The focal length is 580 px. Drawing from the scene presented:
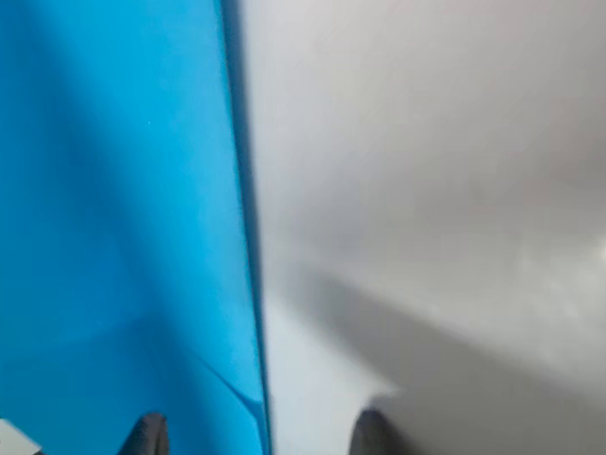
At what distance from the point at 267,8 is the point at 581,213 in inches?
1.81

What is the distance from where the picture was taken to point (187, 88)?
95 millimetres

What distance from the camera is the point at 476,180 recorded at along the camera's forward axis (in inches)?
2.47

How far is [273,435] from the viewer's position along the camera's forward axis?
0.473 feet

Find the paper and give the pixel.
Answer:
(77, 120)

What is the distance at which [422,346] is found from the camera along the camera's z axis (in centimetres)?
8.3

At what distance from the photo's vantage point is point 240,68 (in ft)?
0.292

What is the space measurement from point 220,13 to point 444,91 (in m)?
0.038

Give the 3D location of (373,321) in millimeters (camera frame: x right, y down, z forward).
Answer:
(10, 12, 90)

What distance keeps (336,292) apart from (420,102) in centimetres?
4.0

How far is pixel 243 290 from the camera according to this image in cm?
11.7

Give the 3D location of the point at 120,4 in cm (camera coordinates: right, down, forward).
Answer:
(-3.2, -3.7, 9.4)

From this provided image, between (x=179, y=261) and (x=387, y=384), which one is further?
(x=179, y=261)

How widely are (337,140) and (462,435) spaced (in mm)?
41

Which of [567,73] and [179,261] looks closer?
[567,73]

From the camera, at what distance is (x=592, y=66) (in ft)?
0.156

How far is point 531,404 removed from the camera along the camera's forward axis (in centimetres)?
7.2

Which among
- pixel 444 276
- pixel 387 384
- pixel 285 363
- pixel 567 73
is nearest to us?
pixel 567 73
